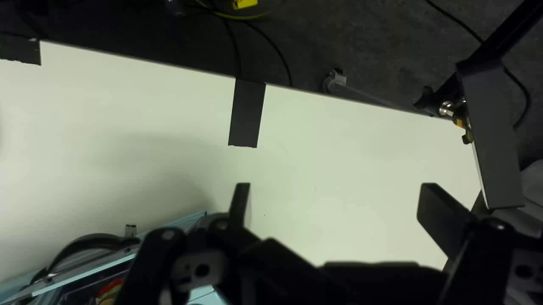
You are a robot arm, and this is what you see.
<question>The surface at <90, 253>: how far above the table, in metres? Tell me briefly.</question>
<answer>Its height is 0.165 m.</answer>
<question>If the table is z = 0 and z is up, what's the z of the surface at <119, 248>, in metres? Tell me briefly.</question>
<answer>It's 0.164 m up.</answer>
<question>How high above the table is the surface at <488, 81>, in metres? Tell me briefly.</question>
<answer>Its height is 0.258 m.</answer>
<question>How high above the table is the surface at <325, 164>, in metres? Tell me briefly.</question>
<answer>It's 0.000 m up.</answer>
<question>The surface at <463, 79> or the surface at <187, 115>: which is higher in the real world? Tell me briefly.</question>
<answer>It's the surface at <463, 79>.</answer>
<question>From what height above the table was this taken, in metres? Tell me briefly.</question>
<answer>It's 0.502 m up.</answer>
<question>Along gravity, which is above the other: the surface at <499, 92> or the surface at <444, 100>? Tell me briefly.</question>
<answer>It's the surface at <499, 92>.</answer>
